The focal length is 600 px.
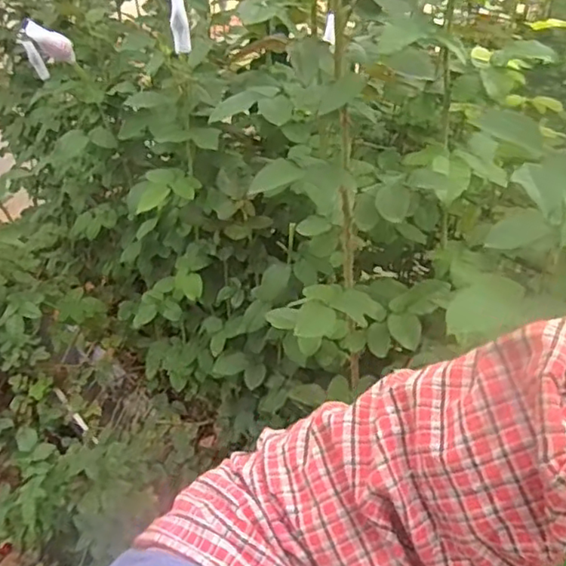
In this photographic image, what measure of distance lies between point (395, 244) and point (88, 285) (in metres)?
0.83

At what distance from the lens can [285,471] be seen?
0.31 metres

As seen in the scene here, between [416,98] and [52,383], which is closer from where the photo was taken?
[416,98]

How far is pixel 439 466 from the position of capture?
10.01 inches

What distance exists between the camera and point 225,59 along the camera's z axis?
821 millimetres

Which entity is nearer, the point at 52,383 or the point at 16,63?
the point at 16,63

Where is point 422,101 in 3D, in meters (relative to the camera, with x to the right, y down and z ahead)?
(0.156, -0.202, 0.660)

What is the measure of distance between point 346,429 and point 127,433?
4.027ft

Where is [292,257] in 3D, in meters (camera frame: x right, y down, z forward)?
(0.012, -0.034, 0.788)

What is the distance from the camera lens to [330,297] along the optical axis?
0.60 m

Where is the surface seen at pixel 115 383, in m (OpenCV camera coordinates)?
(-0.422, 0.252, 1.543)

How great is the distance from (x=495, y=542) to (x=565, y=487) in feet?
0.17

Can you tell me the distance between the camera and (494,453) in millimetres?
242

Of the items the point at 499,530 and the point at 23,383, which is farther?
the point at 23,383

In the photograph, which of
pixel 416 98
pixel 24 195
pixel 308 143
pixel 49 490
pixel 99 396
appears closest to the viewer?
pixel 416 98

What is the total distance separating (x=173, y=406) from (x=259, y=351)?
609mm

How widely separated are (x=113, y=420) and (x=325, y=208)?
104.0cm

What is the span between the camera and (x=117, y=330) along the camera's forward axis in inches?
58.23

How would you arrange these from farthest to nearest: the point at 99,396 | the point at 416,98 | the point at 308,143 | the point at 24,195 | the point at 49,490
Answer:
the point at 24,195 → the point at 99,396 → the point at 49,490 → the point at 308,143 → the point at 416,98

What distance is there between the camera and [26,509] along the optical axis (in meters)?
1.28

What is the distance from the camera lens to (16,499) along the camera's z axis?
1.29m

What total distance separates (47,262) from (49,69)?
16.91 inches

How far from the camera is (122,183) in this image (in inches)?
42.39
